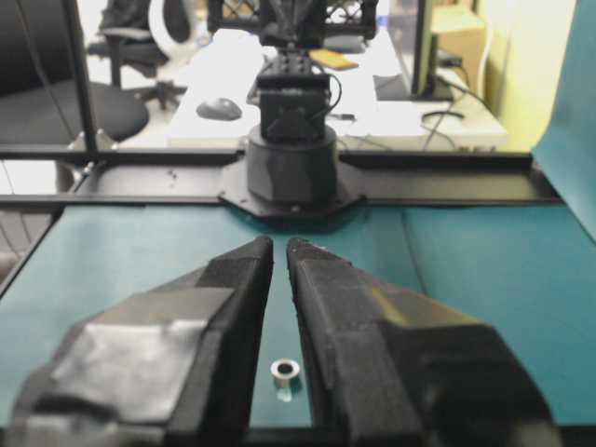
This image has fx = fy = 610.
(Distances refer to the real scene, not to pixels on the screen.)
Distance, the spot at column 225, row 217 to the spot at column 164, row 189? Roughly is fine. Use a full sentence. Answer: The straight-line distance between the spot at column 225, row 217 and the spot at column 164, row 189 is 11 cm.
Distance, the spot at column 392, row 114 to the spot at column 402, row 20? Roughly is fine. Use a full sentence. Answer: The straight-line distance between the spot at column 392, row 114 and the spot at column 402, row 20 is 30 cm.
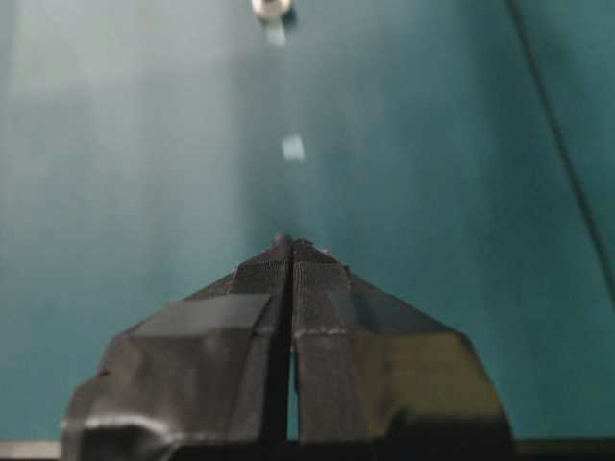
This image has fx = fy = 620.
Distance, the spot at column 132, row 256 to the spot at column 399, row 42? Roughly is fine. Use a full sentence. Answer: The straight-line distance between the spot at column 132, row 256 and the spot at column 399, row 42 is 20 cm.
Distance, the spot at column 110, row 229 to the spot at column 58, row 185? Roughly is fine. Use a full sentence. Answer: The straight-line distance between the spot at column 110, row 229 and the spot at column 58, row 185 is 5 cm.
